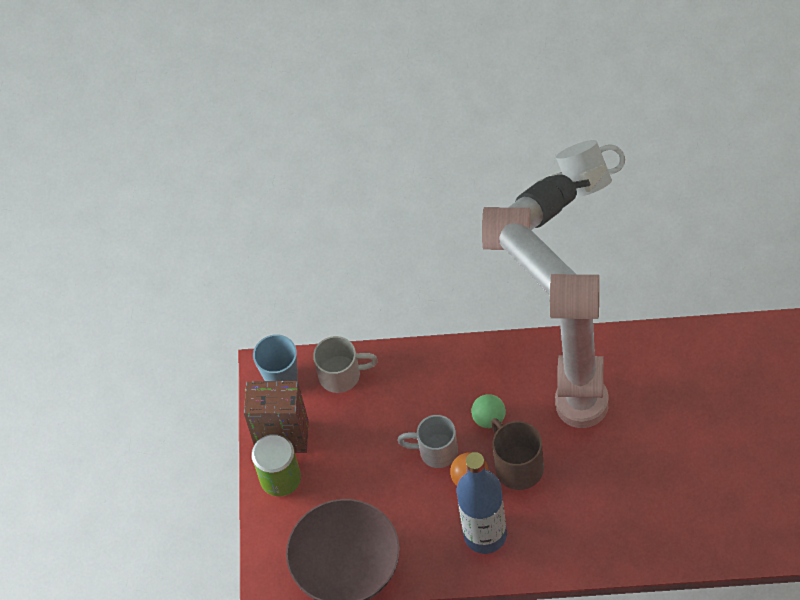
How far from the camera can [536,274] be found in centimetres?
418.7

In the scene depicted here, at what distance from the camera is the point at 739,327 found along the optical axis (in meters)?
4.597

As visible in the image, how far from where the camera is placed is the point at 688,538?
4.406 metres

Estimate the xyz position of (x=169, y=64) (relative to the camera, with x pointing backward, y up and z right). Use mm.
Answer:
(-5980, 556, -544)

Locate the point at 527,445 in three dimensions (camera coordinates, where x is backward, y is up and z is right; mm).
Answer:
(-4504, -259, 227)

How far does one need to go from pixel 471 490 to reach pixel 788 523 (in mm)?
583

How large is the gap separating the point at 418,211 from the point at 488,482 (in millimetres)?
1571

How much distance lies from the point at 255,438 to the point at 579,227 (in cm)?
139.6

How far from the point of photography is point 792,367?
4548 mm

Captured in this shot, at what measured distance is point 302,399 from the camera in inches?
177.08

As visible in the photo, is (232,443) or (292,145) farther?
(292,145)

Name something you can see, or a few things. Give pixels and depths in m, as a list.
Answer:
- mug (339, 364): 4.627 m

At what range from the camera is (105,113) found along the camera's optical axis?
5.928 meters

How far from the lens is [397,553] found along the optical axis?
436.5 centimetres

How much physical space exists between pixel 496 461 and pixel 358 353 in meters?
0.335

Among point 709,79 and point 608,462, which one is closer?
point 608,462

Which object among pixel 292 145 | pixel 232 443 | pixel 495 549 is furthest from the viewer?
pixel 292 145

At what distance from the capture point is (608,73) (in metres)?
5.859
